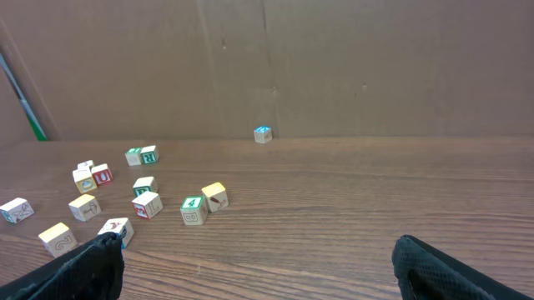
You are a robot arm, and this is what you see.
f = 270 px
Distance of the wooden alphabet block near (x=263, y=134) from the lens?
24.5 inches or so.
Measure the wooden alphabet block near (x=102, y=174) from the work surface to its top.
Its top is 1.3 inches up.
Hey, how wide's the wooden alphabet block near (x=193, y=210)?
I'd put it at 1.5 inches.
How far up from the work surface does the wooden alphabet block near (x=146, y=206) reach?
I'd say 1.2 inches.
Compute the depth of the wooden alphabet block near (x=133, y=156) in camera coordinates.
The camera is 23.8 inches from the wooden alphabet block near (x=133, y=156).
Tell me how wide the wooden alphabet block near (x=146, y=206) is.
It's about 1.7 inches across.
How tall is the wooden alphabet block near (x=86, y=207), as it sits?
It stands 1.2 inches high.
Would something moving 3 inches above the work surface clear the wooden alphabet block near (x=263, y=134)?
Yep.
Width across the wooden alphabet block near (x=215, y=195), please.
Around 1.2 inches across.
